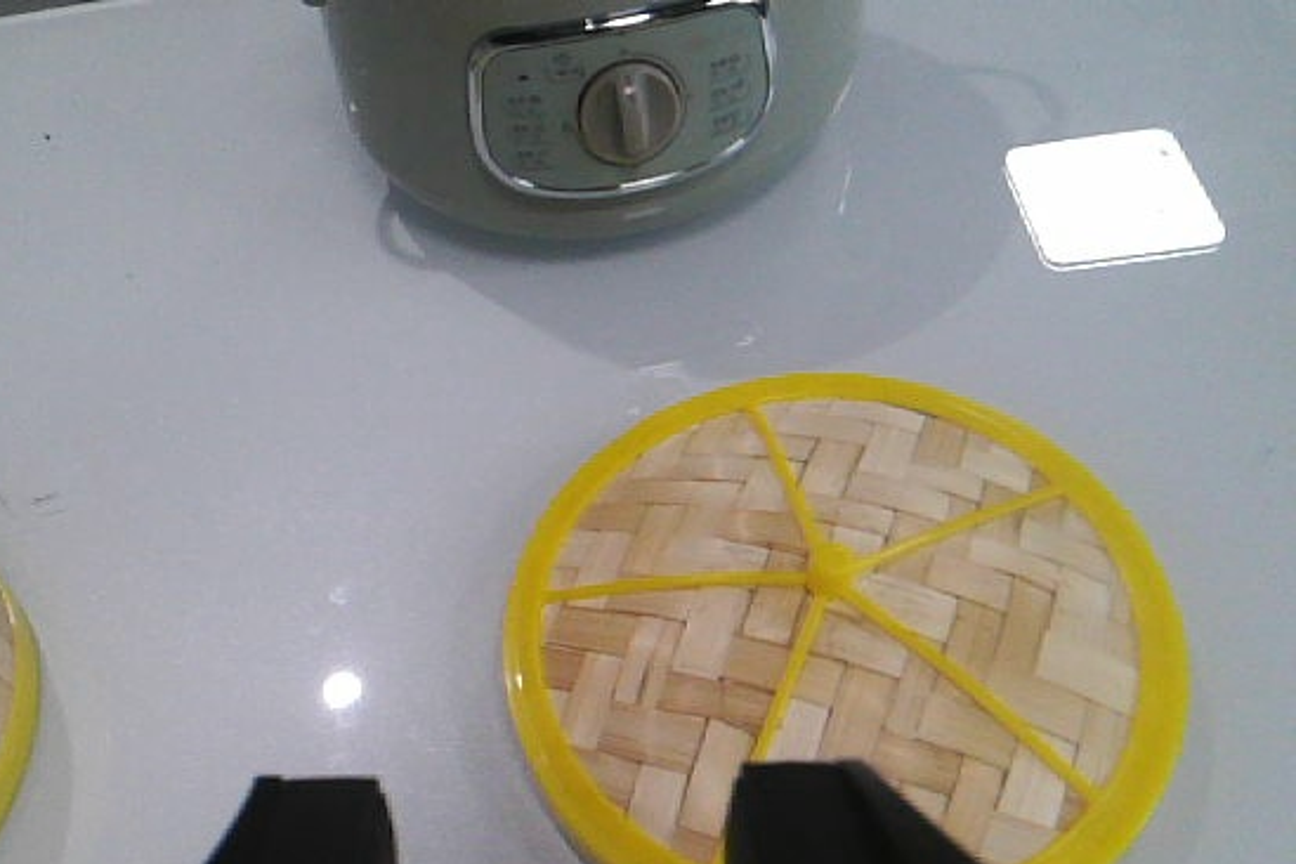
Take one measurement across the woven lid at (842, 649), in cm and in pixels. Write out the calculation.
Physical size: about 21.9 cm
Opposite edges: (506, 679), (1181, 619)
Size in the image = sqrt((1181 - 506)^2 + (679 - 619)^2) = 678 px
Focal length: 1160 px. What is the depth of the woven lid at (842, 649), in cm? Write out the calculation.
Depth = focal length * physical size / size in the image = 1160 * 21.9 / 678 = 37.5 cm
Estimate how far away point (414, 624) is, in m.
0.437
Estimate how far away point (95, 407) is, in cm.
52.5
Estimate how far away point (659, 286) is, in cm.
52.3
